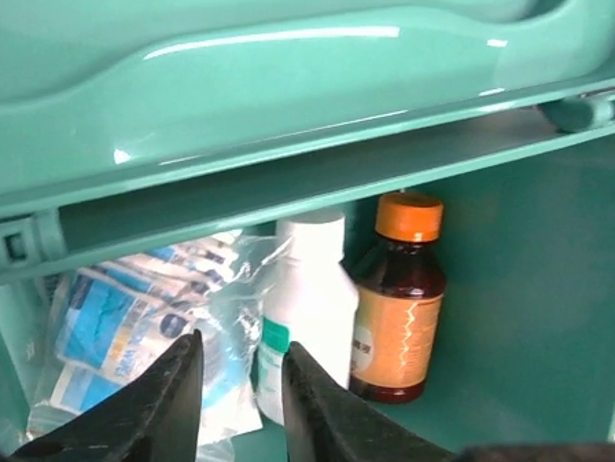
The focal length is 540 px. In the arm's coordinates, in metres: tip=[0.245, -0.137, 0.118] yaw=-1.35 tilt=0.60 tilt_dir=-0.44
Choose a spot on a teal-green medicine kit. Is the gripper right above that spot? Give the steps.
Teal-green medicine kit: at (47, 110)
Where the gripper would land: (193, 287)
Offset right in the picture ≈ -0.042 m
Offset up in the picture ≈ 0.065 m
Picture right, in the arm's axes = (cos(yaw), sin(yaw)) = (cos(-1.35), sin(-1.35)) = (0.219, -0.976)
Picture up, in the arm's axes = (-sin(yaw), cos(yaw)) = (0.976, 0.219)
Move = offset right × picture right + offset up × picture up = -0.042 × (0.219, -0.976) + 0.065 × (0.976, 0.219) = (0.054, 0.055) m
New position = tip + move = (0.245, -0.137) + (0.054, 0.055) = (0.299, -0.082) m
Length of the move = √(0.054² + 0.055²) = 0.077 m
Lined up (within 0.02 m)? 0.077 ≥ 0.02, so no
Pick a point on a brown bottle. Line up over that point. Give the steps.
Brown bottle: at (398, 279)
Where the gripper would land: (193, 287)
Offset right in the picture ≈ 0.101 m
Offset up in the picture ≈ -0.022 m
Picture right, in the arm's axes = (cos(yaw), sin(yaw)) = (cos(-1.35), sin(-1.35)) = (0.219, -0.976)
Picture up, in the arm's axes = (-sin(yaw), cos(yaw)) = (0.976, 0.219)
Move = offset right × picture right + offset up × picture up = 0.101 × (0.219, -0.976) + (-0.022) × (0.976, 0.219) = (0.001, -0.103) m
New position = tip + move = (0.245, -0.137) + (0.001, -0.103) = (0.246, -0.240) m
Length of the move = √(0.001² + (-0.103)²) = 0.103 m
Lined up before moving (within 0.02 m)? 0.103 ≥ 0.02, so no
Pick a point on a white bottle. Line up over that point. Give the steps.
White bottle: at (309, 304)
Where the gripper would land: (193, 287)
Offset right in the picture ≈ 0.055 m
Offset up in the picture ≈ -0.025 m
Picture right, in the arm's axes = (cos(yaw), sin(yaw)) = (cos(-1.35), sin(-1.35)) = (0.219, -0.976)
Picture up, in the arm's axes = (-sin(yaw), cos(yaw)) = (0.976, 0.219)
Move = offset right × picture right + offset up × picture up = 0.055 × (0.219, -0.976) + (-0.025) × (0.976, 0.219) = (-0.012, -0.059) m
New position = tip + move = (0.245, -0.137) + (-0.012, -0.059) = (0.233, -0.196) m
Length of the move = √((-0.012)² + (-0.059)²) = 0.060 m
Lined up before moving (within 0.02 m)? 0.060 ≥ 0.02, so no
